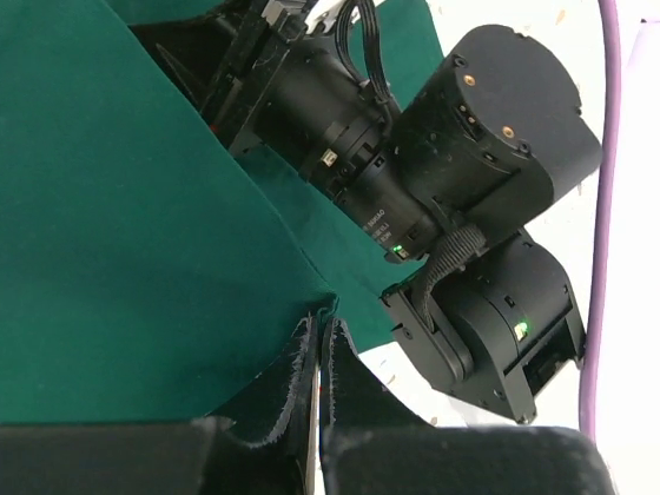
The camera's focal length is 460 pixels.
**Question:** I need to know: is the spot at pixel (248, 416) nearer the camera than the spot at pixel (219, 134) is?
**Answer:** Yes

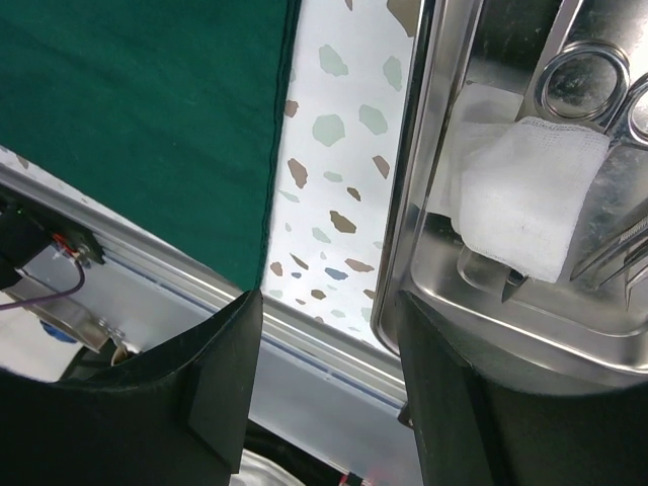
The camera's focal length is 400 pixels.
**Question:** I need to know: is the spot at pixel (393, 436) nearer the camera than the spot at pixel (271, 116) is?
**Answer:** No

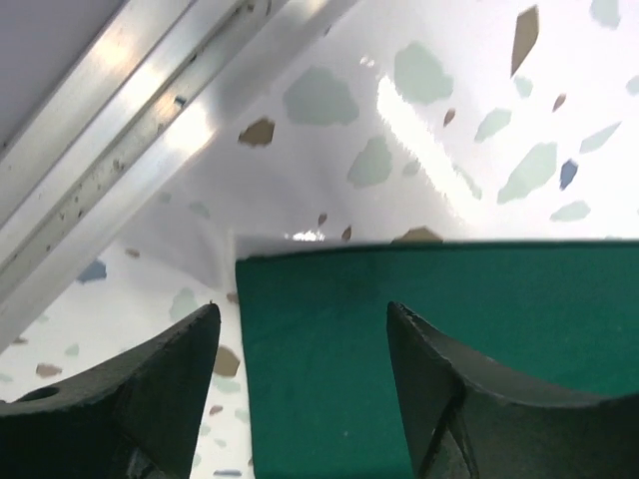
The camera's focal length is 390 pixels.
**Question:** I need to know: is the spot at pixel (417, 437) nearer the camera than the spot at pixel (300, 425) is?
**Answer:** Yes

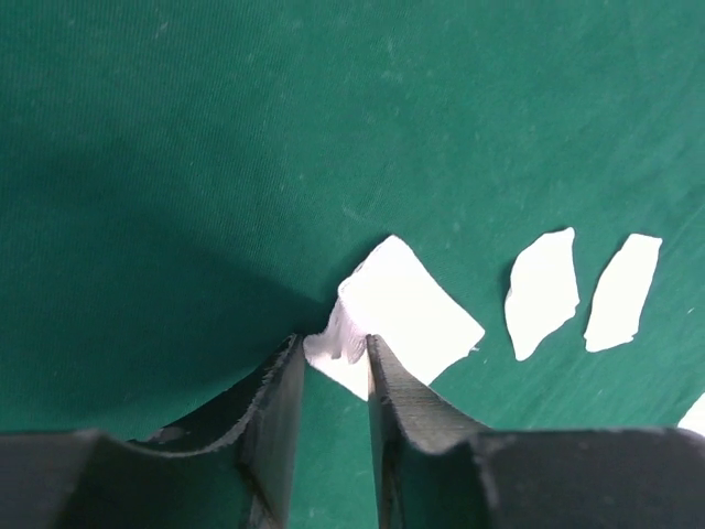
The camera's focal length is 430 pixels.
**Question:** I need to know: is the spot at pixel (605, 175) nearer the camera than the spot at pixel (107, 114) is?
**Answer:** No

